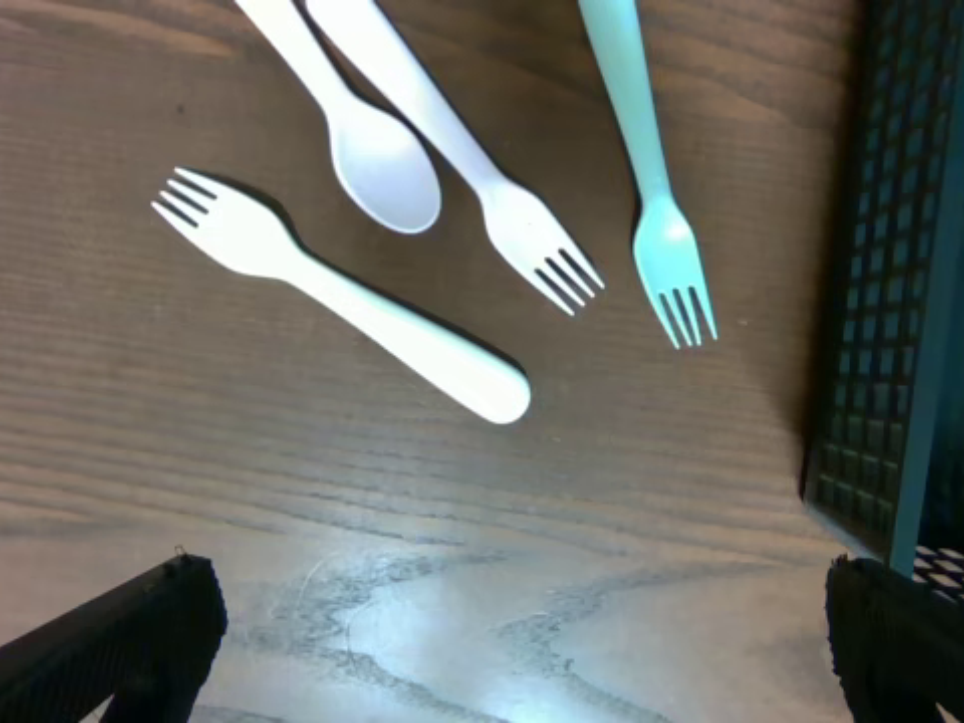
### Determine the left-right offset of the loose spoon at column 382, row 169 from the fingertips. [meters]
Around 0.050 m to the left.

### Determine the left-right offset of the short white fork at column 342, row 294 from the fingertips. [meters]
Around 0.066 m to the left.

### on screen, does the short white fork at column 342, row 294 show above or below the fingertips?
The short white fork at column 342, row 294 appears above the fingertips in the picture.

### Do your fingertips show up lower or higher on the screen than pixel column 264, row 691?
The fingertips are higher in the picture.

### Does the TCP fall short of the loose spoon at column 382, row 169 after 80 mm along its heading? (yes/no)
Yes

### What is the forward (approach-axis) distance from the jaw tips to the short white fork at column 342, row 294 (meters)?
Around 0.164 m forward.

